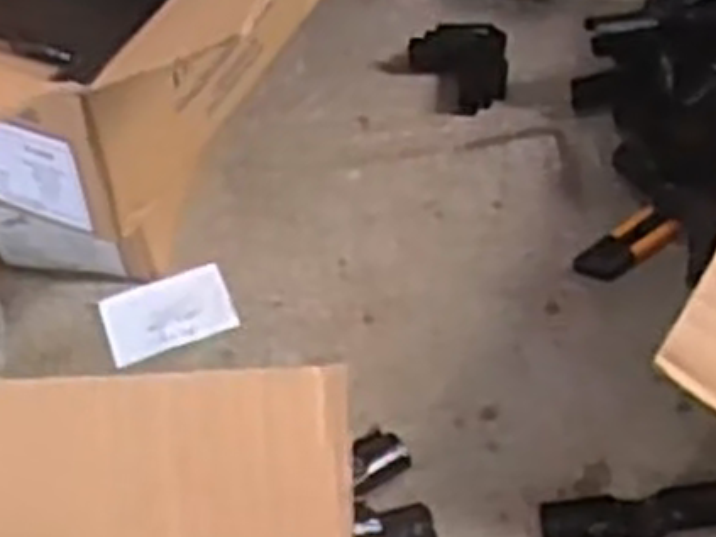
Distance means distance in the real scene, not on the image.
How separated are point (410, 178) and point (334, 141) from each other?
0.08m

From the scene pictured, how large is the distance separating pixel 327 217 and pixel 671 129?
0.28 meters

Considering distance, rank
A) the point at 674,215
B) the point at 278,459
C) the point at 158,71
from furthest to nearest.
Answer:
the point at 674,215 > the point at 158,71 > the point at 278,459

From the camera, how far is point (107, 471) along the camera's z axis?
746 millimetres

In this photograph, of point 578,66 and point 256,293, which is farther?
point 578,66

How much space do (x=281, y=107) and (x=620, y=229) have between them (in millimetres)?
330

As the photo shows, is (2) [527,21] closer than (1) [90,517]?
No

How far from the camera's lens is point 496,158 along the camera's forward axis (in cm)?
111.0

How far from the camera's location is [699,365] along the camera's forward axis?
75.4 cm

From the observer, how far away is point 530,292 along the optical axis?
1012 mm

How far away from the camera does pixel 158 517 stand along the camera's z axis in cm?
73.7

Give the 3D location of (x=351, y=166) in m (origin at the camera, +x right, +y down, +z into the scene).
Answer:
(-0.006, -0.086, 1.119)

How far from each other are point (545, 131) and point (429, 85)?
11.5cm

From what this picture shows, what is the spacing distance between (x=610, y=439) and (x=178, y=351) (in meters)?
0.33

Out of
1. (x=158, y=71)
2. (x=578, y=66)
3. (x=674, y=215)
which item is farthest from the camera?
(x=578, y=66)

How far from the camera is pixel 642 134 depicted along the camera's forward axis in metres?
1.05

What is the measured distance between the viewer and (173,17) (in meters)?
0.84

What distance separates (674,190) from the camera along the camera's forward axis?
102.0cm

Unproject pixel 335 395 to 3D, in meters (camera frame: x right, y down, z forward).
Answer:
(-0.012, 0.071, 0.746)

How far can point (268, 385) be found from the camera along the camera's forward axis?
752 millimetres

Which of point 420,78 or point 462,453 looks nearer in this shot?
point 462,453

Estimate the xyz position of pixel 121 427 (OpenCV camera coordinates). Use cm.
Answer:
(-13.2, 8.8, 75.2)

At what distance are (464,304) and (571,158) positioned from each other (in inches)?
6.99
